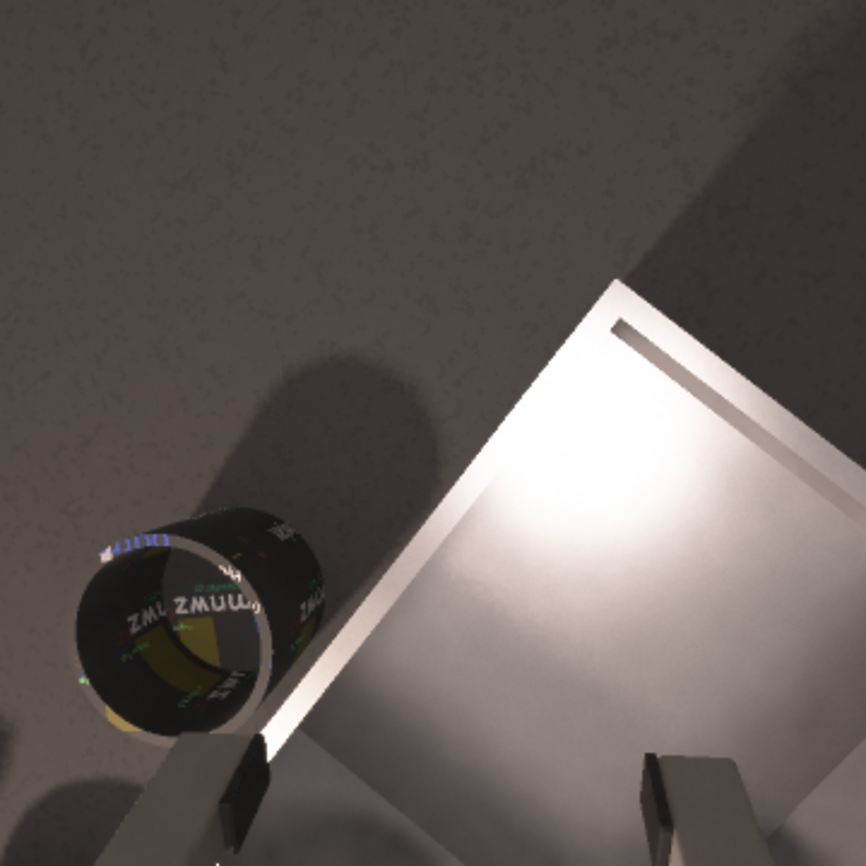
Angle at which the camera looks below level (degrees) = 76
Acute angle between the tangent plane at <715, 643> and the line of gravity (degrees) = 90
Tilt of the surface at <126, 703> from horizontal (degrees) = 87
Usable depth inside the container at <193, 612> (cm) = 3.8
